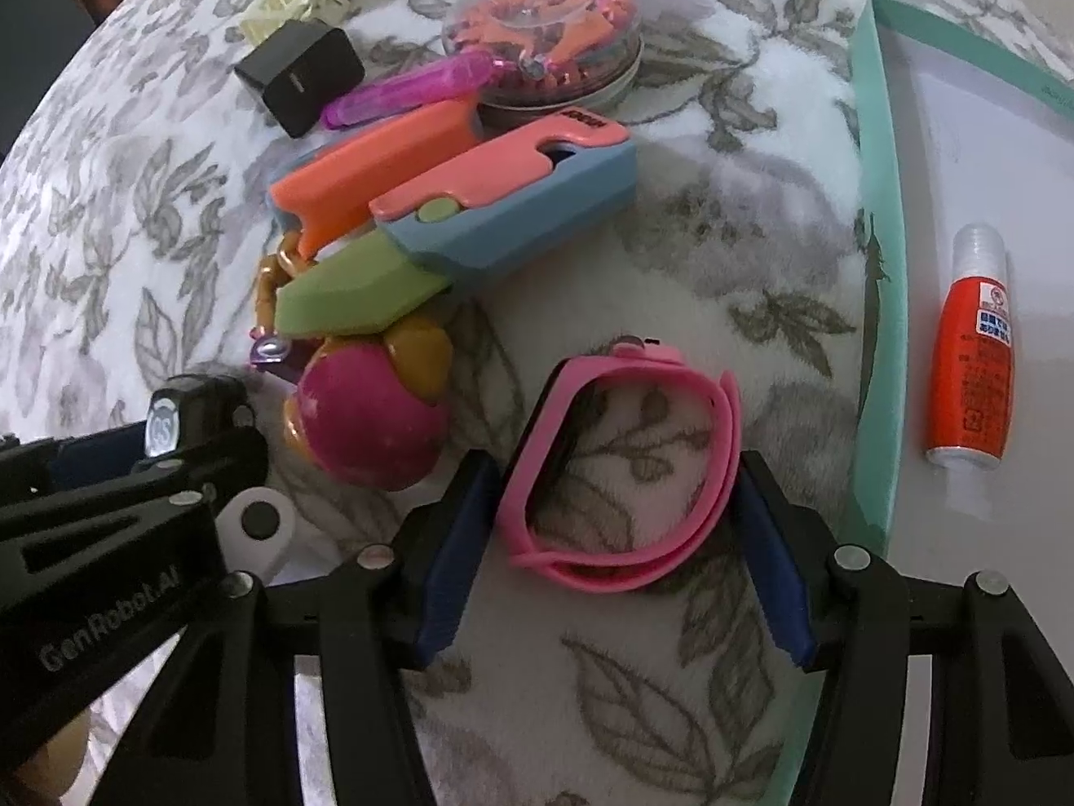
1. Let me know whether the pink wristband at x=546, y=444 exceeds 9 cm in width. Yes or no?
no
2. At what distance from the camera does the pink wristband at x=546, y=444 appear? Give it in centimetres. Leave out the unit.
11.0
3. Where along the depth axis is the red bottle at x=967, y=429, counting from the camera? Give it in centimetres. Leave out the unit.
10.1
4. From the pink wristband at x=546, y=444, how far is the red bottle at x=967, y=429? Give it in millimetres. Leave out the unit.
104
